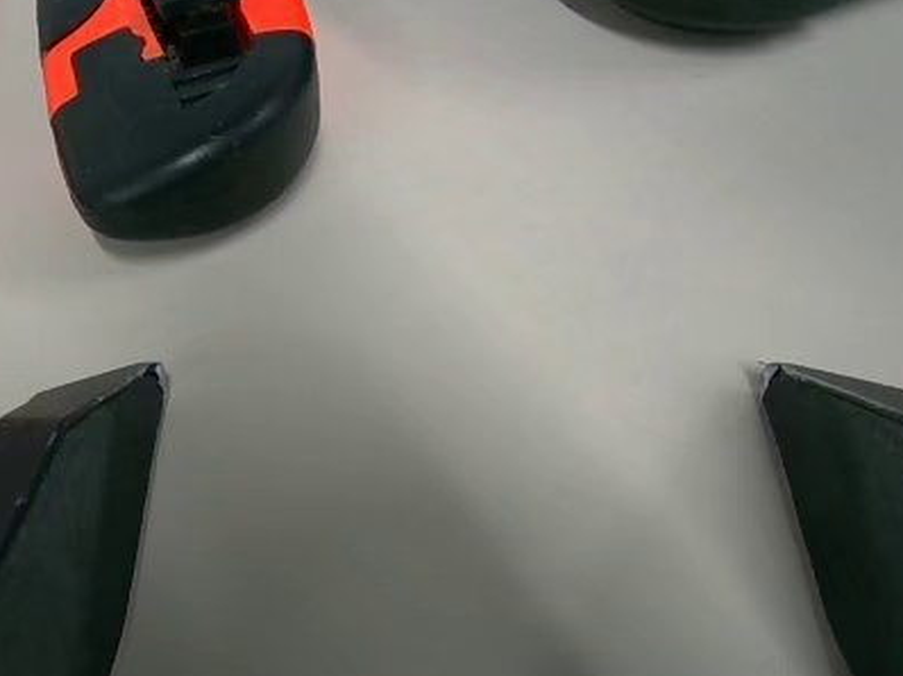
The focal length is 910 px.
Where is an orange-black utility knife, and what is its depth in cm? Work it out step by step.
Location: (178, 53)
Endpoints: (40, 25), (302, 2)
Size in pixels = √((302 − 40)² + (25 − 2)²) = 263 px
Physical size ≈ 3.6 cm
Depth = focal length × physical size / size in pixels = 910 × 3.6 / 263 = 12.5 cm
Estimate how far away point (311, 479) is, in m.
0.099
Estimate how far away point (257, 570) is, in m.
0.094
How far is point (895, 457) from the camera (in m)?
0.076
